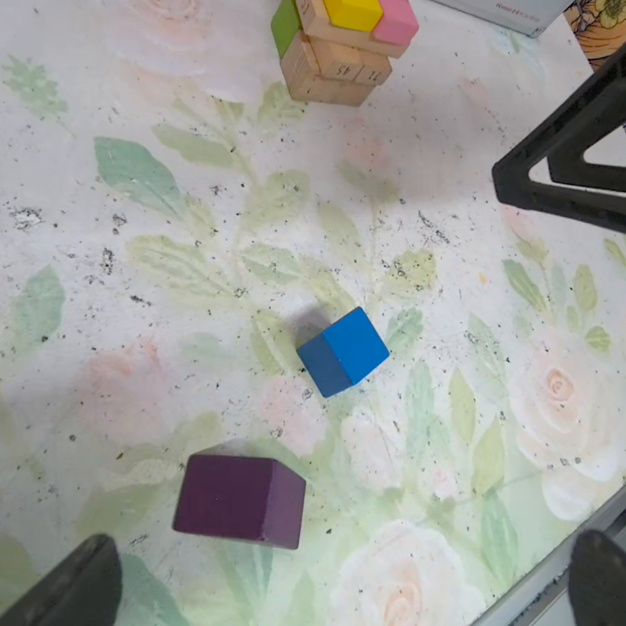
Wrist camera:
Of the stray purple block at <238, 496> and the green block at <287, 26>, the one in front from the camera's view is the stray purple block.
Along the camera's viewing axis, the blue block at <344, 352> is 24.1 cm out.
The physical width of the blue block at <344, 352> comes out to 2.9 cm.
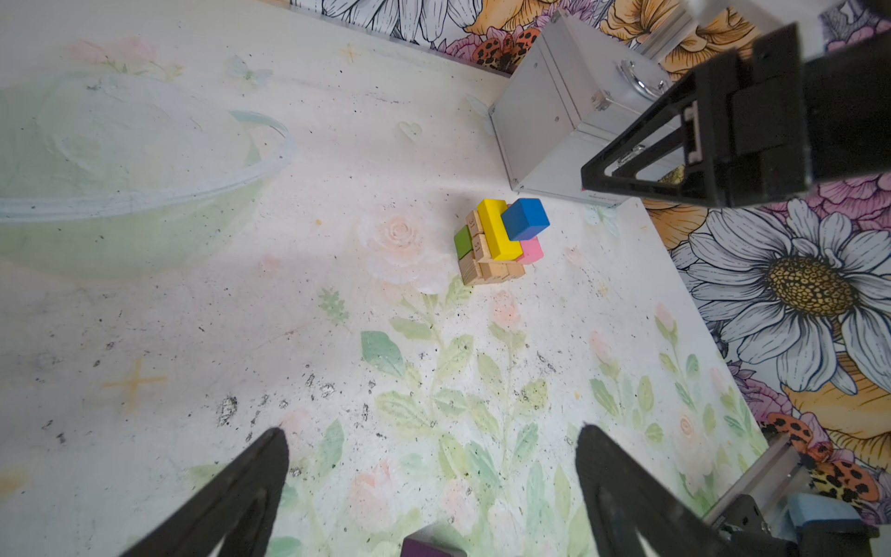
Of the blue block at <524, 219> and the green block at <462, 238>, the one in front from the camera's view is the blue block.
